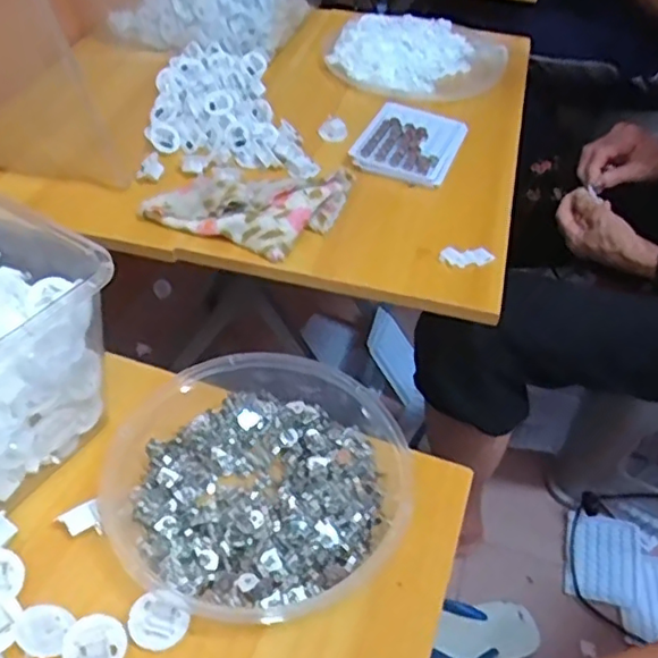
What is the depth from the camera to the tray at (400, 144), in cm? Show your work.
Edge pixels: (360, 135), (453, 161)
Physical span parallel to the image plane ≈ 10.9 cm
Span in pixels = √((453 - 360)² + (161 - 135)²) = 97 px
Focal length ≈ 680 px
Distance = focal length · physical span / span in pixels = 680 · 10.9 / 97 = 76.4 cm
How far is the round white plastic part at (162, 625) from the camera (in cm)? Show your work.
Edge pixels: (126, 623), (190, 623)
Physical span parallel to the image plane ≈ 3.6 cm
Span in pixels = 190 - 126 = 64 px
Distance = focal length · physical span / span in pixels = 680 · 3.6 / 64 = 38.2 cm
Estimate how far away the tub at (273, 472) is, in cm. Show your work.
Edge pixels: (99, 490), (412, 490)
Physical span parallel to the image plane ≈ 20.3 cm
Span in pixels = 412 - 99 = 313 px
Distance = focal length · physical span / span in pixels = 680 · 20.3 / 313 = 44.1 cm
